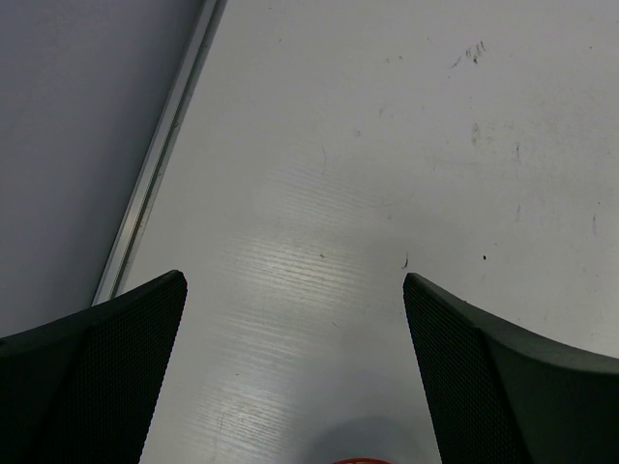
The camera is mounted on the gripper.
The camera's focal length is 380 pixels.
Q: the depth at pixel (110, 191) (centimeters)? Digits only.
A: 32.9
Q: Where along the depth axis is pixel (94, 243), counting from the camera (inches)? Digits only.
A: 12.7
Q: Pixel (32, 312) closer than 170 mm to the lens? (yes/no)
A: No.
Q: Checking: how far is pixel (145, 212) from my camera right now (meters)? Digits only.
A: 0.334
